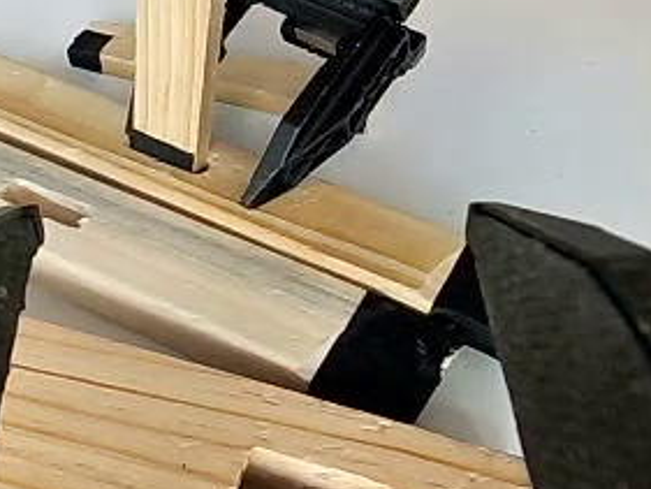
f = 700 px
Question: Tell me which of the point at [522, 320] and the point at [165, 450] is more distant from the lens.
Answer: point at [165, 450]

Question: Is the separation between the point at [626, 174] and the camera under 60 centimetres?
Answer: Yes.

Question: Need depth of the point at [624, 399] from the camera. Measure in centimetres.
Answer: 6.8

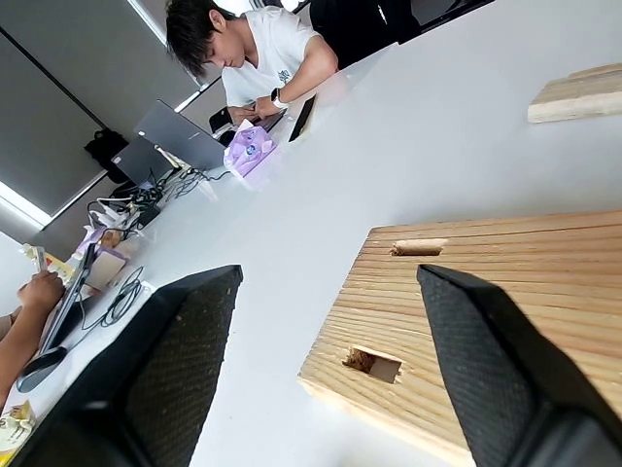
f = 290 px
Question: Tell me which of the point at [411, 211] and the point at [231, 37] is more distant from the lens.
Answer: point at [231, 37]

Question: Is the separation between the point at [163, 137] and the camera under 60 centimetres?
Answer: No.

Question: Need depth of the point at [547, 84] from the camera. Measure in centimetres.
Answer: 26.6

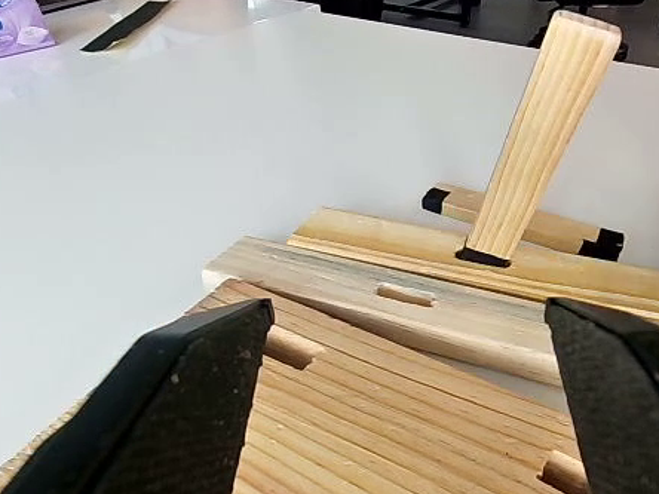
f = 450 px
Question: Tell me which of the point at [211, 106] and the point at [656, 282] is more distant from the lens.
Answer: point at [211, 106]

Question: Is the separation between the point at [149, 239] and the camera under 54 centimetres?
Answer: Yes.

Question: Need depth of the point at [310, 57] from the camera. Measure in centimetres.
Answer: 58.4

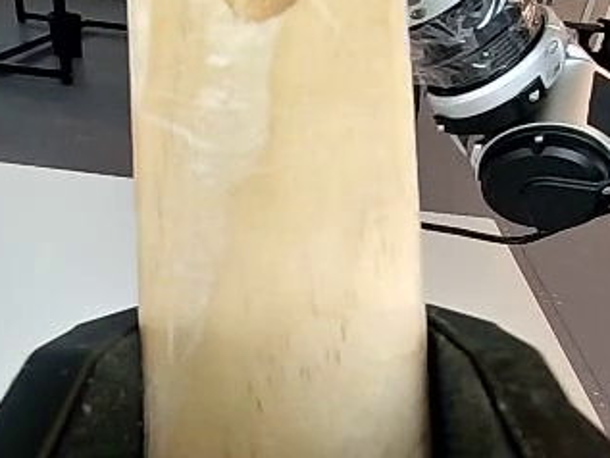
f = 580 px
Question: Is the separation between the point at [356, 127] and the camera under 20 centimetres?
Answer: Yes.

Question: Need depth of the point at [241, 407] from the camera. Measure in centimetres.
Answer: 7.4

